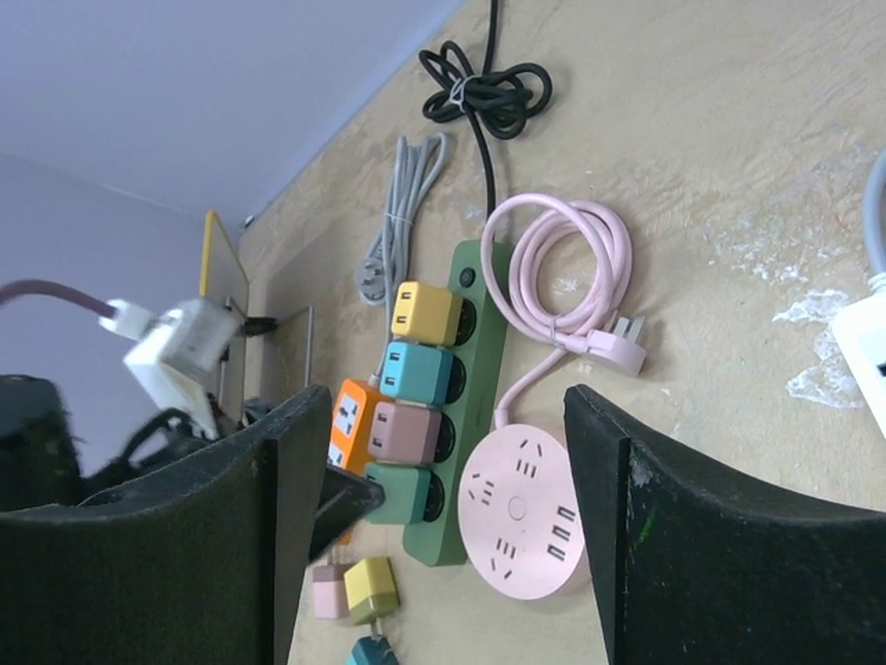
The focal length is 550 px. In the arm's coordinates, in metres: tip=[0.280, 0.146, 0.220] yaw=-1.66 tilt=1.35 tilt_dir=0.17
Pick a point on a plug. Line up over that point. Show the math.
Plug: pixel (425, 311)
Where the gripper would land: (751, 457)
Gap right in the picture: about -0.176 m
Gap up in the picture: about 0.115 m
Picture right, in the arm's axes = (cos(yaw), sin(yaw)) = (cos(-1.66), sin(-1.66)) = (-0.089, -0.996)
Picture up, in the arm's axes = (-sin(yaw), cos(yaw)) = (0.996, -0.089)
Move = gap right * picture right + gap up * picture up = -0.176 * (-0.089, -0.996) + 0.115 * (0.996, -0.089) = (0.130, 0.165) m
Goal = tip + move = (0.280, 0.146) + (0.130, 0.165) = (0.410, 0.311) m
Length of the move = sqrt(0.130^2 + 0.165^2) = 0.210 m
Lined up before the move (within 0.02 m)? 0.210 >= 0.02, so no
